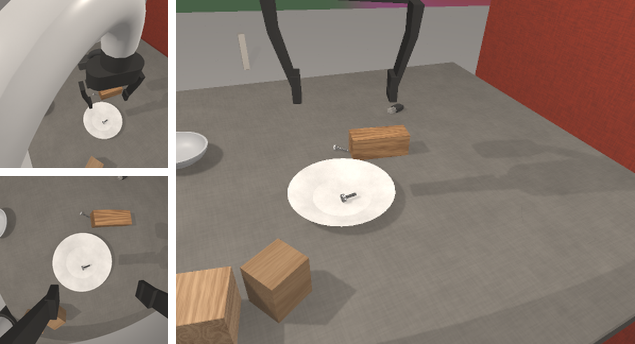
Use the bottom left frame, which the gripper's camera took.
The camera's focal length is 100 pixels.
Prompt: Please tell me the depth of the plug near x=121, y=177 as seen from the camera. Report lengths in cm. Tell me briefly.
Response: Depth: 23.6 centimetres.

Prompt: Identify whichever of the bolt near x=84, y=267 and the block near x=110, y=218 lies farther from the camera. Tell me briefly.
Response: Looks like the bolt.

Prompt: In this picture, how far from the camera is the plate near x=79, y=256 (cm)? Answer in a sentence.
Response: It's 26.5 centimetres away.

